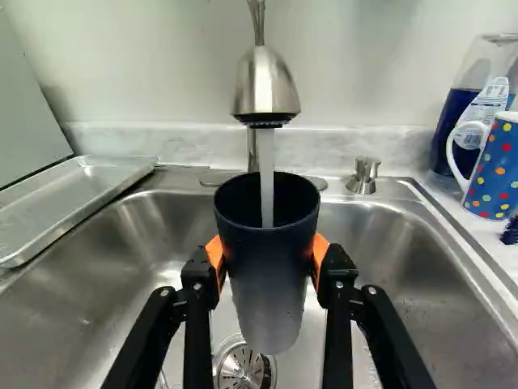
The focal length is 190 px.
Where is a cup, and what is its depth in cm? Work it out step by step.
Location: (486, 200)
Opposite edges: (481, 122), (481, 217)
Apparent size = 217 − 122 = 95 px
Physical size ≈ 14.1 cm
Distance from the camera = focal length × physical size / apparent size = 190 × 14.1 / 95 = 28.2 cm
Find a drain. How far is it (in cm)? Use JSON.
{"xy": [239, 368], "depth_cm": 32.0}
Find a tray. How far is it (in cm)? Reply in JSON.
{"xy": [51, 202], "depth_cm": 40.9}
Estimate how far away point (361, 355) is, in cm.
32.8
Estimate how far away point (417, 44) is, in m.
0.33
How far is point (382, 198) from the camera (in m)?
0.34
